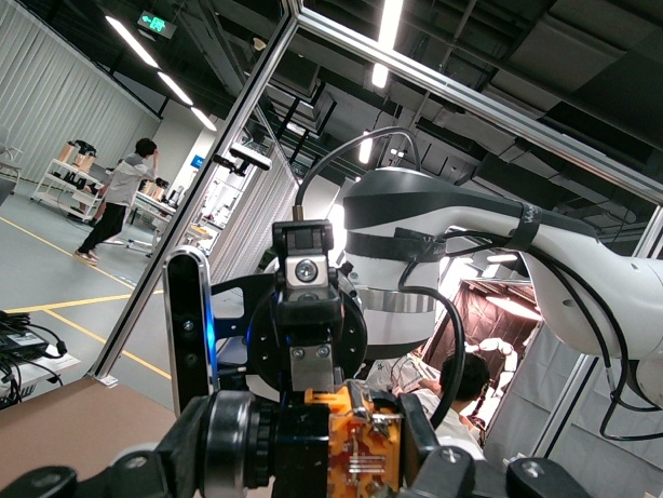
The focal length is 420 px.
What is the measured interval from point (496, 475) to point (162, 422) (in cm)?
115.8

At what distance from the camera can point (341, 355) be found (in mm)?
234

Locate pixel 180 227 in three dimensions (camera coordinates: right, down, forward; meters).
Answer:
(-0.410, -0.059, 1.140)

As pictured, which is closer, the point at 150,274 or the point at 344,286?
the point at 344,286

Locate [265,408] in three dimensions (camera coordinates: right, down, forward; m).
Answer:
(-0.022, 0.053, 0.137)

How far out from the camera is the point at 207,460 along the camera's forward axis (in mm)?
123

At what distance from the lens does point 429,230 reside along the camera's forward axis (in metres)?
0.38

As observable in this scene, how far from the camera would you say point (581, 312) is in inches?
16.40

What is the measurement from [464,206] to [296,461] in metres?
0.31

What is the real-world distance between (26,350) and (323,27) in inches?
43.75

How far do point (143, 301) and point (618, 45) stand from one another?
2.91 m

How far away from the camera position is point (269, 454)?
0.418 feet

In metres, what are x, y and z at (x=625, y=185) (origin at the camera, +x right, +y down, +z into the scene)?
(0.796, -0.173, 1.123)

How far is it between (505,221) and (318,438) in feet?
1.07

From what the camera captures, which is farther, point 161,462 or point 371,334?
point 371,334

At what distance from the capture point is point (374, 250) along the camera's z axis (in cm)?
38.3

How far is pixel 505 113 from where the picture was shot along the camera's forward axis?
3.573 ft

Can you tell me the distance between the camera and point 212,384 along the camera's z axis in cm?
18.5

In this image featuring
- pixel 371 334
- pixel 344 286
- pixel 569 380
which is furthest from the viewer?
pixel 569 380

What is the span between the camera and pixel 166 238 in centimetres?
113.6

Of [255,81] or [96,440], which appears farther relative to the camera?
[255,81]

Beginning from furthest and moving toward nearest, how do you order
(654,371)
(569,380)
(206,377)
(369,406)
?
(569,380)
(654,371)
(206,377)
(369,406)

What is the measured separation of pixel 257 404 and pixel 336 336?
4.3 centimetres
